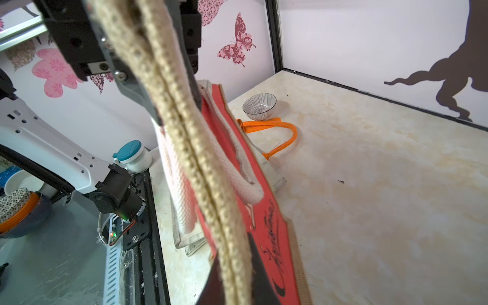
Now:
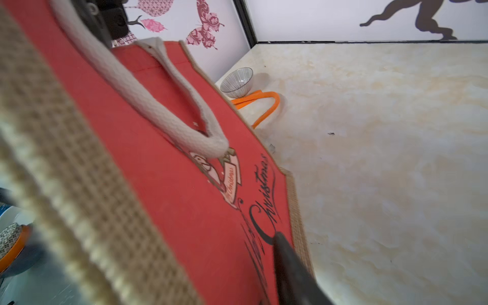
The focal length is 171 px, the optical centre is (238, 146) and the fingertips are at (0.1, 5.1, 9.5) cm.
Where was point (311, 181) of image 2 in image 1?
[315, 223]
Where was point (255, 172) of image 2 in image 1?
[264, 217]
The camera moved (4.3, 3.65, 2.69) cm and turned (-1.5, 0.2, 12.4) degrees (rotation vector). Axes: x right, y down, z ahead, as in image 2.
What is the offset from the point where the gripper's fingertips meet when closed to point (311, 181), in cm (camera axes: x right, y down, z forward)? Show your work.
Same point in image 1: (315, 223)
Lens distortion: small, but non-square pixels can throw off triangulation
Depth ≈ 31.7 cm
Right of the camera ≈ 13.7 cm
Down from the camera ≈ 6.0 cm
From the fingertips = (right, down, depth) − fingertips = (13.7, 6.0, 31.7) − (0.1, 5.1, 9.5) = (13.6, 0.9, 22.2) cm
Between the fingers? no
